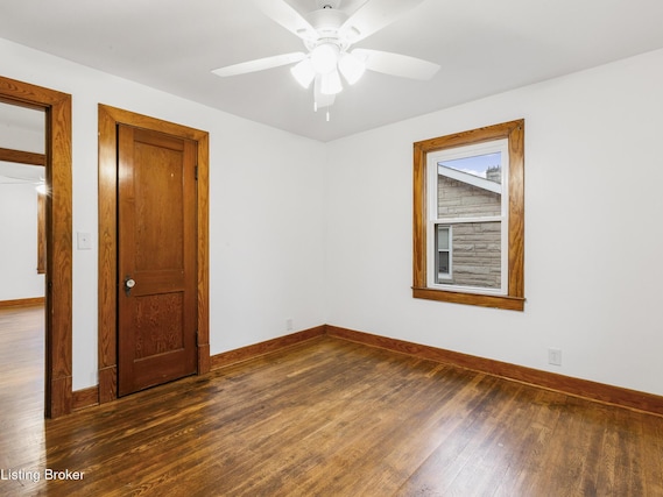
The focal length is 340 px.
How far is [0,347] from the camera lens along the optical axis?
3.89 metres

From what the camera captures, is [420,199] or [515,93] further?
[420,199]

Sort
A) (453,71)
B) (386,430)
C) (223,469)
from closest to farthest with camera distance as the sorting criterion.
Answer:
(223,469) < (386,430) < (453,71)

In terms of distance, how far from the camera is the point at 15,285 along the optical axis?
6.46 m

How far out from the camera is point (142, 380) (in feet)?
9.32

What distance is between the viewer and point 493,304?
3.16m

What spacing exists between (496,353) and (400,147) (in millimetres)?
2356

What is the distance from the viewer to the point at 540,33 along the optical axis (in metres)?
2.18

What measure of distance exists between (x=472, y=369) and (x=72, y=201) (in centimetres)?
373

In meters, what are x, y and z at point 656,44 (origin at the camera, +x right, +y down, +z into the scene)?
(2.24, -1.41, 2.36)

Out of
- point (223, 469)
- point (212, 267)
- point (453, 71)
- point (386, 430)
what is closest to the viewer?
point (223, 469)

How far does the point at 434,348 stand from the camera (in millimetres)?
3565

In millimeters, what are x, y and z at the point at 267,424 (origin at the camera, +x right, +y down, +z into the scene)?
(-444, 1216, 2317)

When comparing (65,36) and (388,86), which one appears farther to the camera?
(388,86)

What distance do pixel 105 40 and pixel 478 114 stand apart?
10.1 ft

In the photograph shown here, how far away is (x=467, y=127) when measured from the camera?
332cm

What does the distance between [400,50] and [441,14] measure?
41 centimetres

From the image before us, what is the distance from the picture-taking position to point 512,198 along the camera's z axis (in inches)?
120

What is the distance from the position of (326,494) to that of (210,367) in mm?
1989

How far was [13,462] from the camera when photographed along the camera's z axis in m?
1.87

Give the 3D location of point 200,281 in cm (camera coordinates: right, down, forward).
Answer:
(-126, 32, 323)

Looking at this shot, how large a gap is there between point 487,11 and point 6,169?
7.63 metres

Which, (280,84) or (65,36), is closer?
(65,36)
